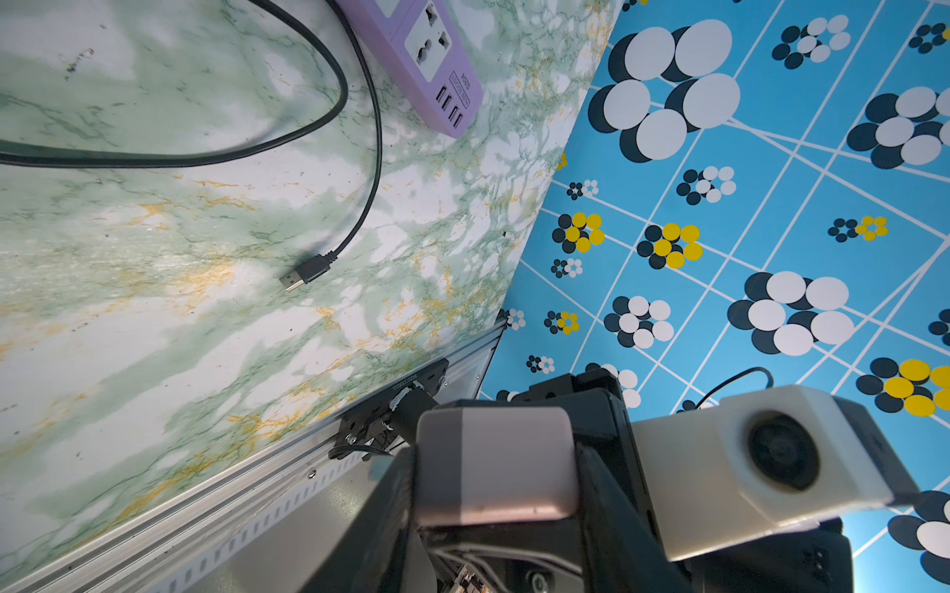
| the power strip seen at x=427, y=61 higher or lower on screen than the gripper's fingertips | higher |
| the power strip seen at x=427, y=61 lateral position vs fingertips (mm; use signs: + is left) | +43 |
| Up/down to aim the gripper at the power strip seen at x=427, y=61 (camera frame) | up |
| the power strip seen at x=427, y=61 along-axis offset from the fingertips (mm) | 204 |
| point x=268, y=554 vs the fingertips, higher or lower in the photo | lower |
